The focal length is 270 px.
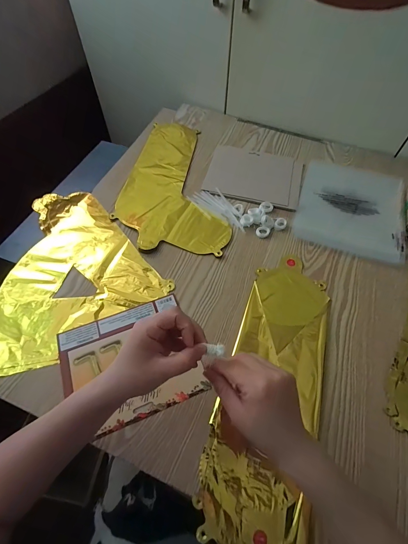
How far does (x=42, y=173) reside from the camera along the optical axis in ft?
3.792

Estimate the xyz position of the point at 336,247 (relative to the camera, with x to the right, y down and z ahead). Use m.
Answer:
(0.261, -0.048, 0.526)

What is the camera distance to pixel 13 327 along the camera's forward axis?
0.419 metres

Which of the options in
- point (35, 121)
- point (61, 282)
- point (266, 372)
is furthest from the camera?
point (35, 121)

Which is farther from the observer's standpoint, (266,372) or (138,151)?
(138,151)

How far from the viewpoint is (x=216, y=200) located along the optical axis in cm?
58.3

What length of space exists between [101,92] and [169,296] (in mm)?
864

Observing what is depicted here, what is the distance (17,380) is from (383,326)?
1.869 feet

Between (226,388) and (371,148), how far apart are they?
0.735 m

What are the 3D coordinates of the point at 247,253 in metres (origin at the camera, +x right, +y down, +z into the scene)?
(0.083, -0.035, 0.511)

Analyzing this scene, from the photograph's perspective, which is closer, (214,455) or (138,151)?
(214,455)

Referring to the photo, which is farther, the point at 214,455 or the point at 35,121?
the point at 35,121

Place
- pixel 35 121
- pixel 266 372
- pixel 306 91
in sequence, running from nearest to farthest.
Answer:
pixel 266 372
pixel 306 91
pixel 35 121

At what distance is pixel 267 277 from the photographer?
484 mm

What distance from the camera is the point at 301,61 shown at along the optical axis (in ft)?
2.021

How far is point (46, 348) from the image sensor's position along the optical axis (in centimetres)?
41.1

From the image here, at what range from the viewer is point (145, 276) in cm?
48.2

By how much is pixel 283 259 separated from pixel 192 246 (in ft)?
0.572

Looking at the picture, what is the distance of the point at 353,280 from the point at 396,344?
0.123m

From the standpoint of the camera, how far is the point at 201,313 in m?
0.447

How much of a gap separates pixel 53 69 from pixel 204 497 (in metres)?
1.291

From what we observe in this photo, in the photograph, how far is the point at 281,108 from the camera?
69.0 cm

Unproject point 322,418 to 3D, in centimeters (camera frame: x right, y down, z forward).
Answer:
(16.3, 20.3, 37.1)
